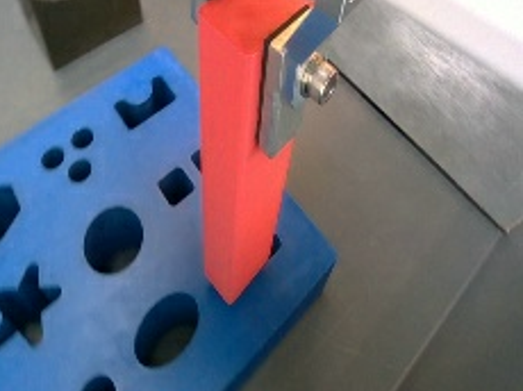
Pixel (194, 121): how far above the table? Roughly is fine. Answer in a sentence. Its height is 2 inches.
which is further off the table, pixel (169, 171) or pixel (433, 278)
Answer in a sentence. Pixel (169, 171) is higher.
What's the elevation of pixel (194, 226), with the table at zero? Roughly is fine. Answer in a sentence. Its height is 2 inches.
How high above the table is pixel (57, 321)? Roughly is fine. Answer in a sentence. It's 2 inches up.
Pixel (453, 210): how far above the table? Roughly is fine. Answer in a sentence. Its height is 0 inches.
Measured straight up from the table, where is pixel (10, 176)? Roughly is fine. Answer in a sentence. It's 2 inches up.
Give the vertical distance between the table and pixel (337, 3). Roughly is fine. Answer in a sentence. Its height is 9 inches.
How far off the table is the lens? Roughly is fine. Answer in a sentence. The camera is at 11 inches.
